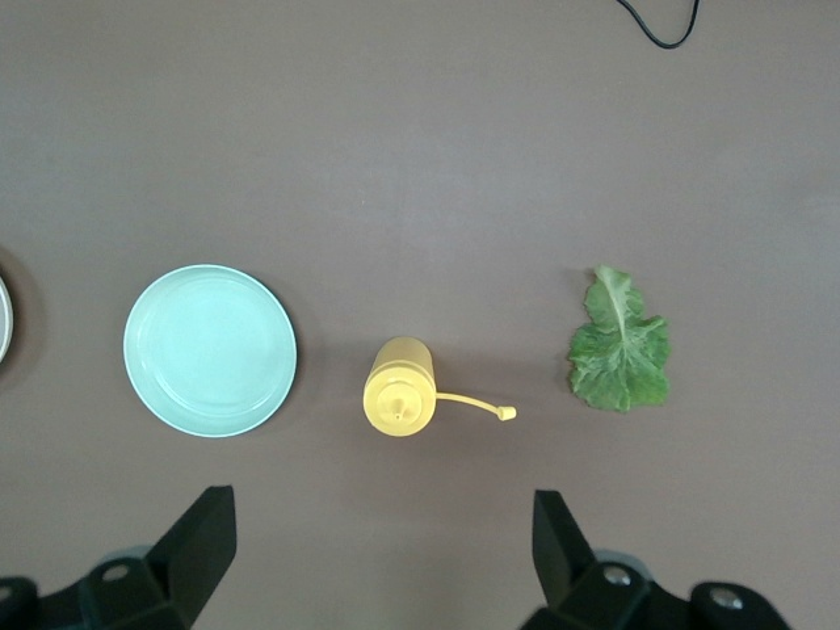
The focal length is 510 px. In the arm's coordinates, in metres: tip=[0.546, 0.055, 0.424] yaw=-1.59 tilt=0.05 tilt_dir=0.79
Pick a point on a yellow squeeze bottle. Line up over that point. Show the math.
Yellow squeeze bottle: at (400, 393)
Going straight down, the gripper lands at: (422, 337)
Gap right in the image: about -0.013 m
Gap up in the image: about -0.026 m
Image right, in the arm's axes = (cos(yaw), sin(yaw)) = (cos(-1.59), sin(-1.59)) = (-0.019, -1.000)
Image up, in the arm's axes = (-sin(yaw), cos(yaw)) = (1.000, -0.019)
Move = gap right * image right + gap up * image up = -0.013 * (-0.019, -1.000) + (-0.026) * (1.000, -0.019) = (-0.026, 0.013) m
Goal = tip + move = (0.546, 0.055) + (-0.026, 0.013) = (0.520, 0.068) m
Length of the move = sqrt((-0.026)^2 + 0.013^2) = 0.029 m
Lined up already (within 0.02 m)? 0.029 >= 0.02, so no
